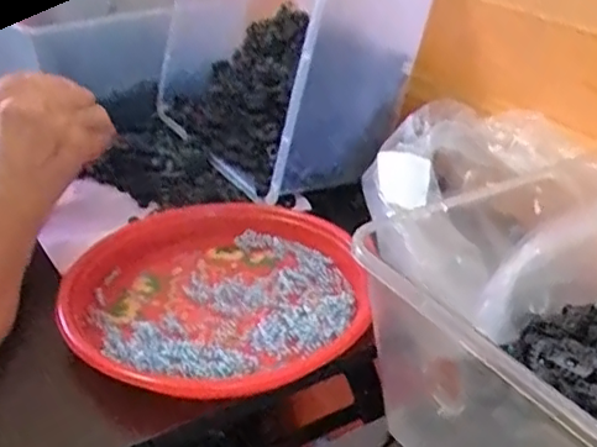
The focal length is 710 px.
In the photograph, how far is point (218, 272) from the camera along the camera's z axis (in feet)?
2.06

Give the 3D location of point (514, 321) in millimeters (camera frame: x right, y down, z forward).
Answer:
(155, 70, 501)

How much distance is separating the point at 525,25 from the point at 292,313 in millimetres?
346

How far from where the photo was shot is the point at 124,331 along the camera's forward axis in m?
0.55

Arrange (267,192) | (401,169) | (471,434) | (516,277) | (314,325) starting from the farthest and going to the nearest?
(267,192)
(401,169)
(314,325)
(516,277)
(471,434)

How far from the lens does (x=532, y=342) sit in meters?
0.46

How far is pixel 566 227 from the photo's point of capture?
1.646 feet

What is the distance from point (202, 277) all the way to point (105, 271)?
0.08 metres

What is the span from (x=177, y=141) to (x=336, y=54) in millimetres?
269

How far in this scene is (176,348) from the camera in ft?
1.72

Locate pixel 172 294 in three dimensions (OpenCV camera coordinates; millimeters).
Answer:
(-106, 60, 597)

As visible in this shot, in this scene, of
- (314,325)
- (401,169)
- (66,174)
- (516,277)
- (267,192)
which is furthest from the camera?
(66,174)

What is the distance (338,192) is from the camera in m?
0.77

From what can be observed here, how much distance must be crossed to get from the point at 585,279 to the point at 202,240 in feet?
1.09

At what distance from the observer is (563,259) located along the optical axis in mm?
509

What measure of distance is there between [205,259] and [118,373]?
0.20m

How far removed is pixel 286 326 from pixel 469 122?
0.879 ft

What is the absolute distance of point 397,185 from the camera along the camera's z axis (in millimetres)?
611

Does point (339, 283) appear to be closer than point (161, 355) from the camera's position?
No

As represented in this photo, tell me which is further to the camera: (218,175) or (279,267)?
(218,175)

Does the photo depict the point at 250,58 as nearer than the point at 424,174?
No

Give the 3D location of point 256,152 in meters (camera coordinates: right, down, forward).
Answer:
(-0.050, -0.085, 0.847)

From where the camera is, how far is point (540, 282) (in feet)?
1.65
